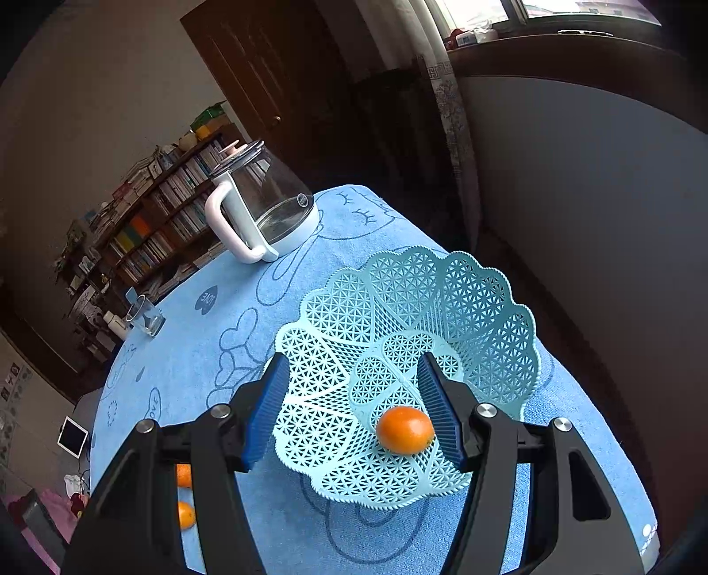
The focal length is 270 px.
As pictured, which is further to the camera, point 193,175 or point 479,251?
point 193,175

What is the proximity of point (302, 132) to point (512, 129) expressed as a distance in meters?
1.384

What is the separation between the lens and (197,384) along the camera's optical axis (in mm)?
325

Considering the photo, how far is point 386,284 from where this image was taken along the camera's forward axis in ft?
0.867

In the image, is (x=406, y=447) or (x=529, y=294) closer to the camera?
(x=406, y=447)

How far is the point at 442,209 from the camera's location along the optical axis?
3.497 ft

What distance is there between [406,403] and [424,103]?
999 mm

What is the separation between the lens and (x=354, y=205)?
18.40 inches

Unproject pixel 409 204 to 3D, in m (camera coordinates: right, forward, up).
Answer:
(0.271, 1.203, 0.399)

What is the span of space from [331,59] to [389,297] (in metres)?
1.751

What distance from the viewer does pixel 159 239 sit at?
1.721 metres

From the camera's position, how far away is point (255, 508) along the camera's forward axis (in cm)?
18.0

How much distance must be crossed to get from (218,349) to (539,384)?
15.17 inches

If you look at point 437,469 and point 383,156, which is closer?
point 437,469

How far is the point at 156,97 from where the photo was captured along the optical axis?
1152 millimetres

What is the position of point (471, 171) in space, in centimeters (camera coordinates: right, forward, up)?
(47.2, 91.4, 46.2)

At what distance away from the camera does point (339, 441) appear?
0.195m

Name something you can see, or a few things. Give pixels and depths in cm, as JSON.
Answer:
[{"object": "light-blue lattice basket", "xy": [496, 319], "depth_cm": 19.0}]
